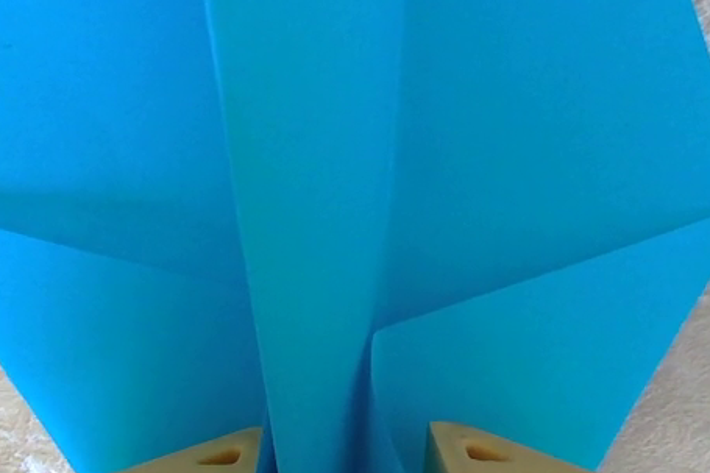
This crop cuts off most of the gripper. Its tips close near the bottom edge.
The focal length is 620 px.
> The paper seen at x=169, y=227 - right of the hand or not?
no
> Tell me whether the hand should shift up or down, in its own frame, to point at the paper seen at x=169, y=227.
up
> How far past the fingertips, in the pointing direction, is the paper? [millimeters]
8
